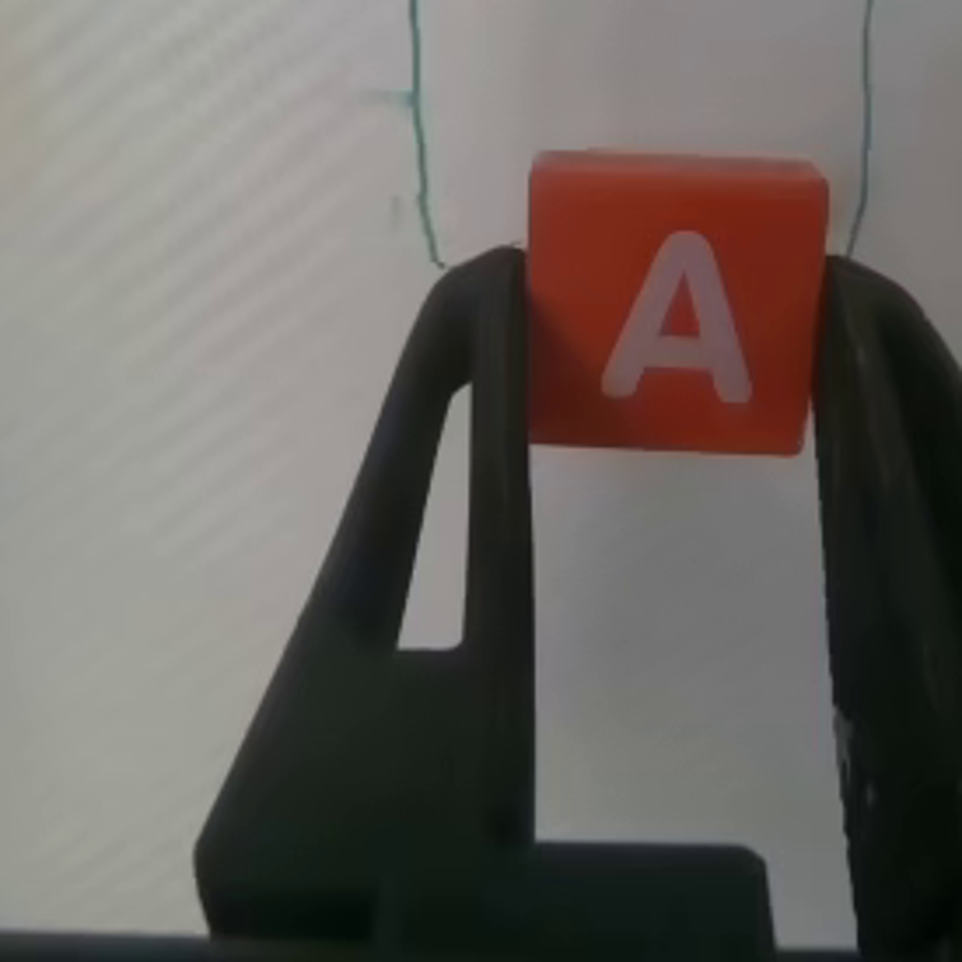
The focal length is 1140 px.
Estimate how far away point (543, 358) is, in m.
0.119
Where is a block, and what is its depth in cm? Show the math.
Pixel: (669, 239)
Edge pixels: (528, 296), (818, 309)
Span in pixels = √((818 − 528)² + (309 − 296)²) = 290 px
True span ≈ 3.0 cm
Depth = focal length × true span / span in pixels = 1140 × 3.0 / 290 = 11.8 cm
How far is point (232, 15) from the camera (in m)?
0.143
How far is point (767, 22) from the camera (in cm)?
14.2
